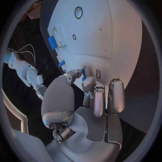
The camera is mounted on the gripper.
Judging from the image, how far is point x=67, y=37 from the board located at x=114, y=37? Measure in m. 0.132
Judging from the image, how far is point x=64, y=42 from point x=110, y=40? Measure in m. 0.153
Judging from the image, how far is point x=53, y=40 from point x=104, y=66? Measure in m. 0.257
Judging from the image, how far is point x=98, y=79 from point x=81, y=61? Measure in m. 0.068
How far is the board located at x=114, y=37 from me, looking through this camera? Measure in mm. 48
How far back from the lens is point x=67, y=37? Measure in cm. 11.8
